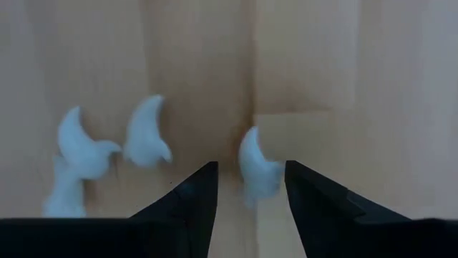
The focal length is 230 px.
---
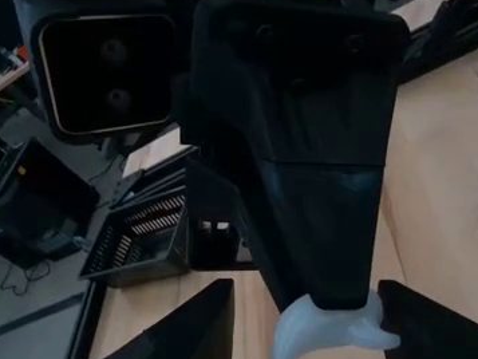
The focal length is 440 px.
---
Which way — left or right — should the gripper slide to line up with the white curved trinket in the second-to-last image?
left

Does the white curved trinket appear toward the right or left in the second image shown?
right

